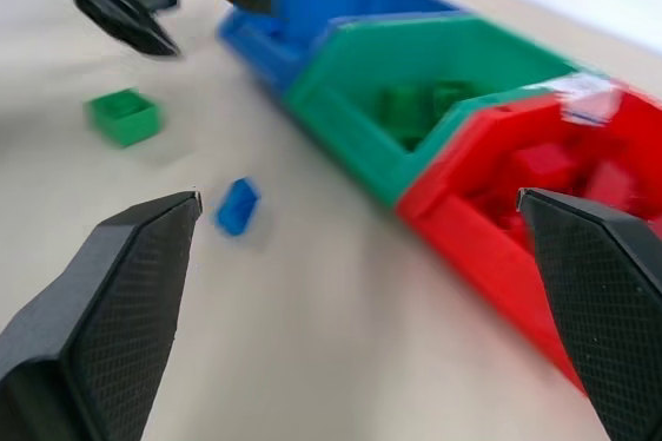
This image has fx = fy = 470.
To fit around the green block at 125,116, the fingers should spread 0.04 metres.
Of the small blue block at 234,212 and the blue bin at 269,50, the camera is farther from the blue bin.
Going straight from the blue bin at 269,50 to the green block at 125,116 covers 0.11 metres.
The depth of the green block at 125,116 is 0.29 metres.
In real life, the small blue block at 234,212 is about 0.03 metres long.
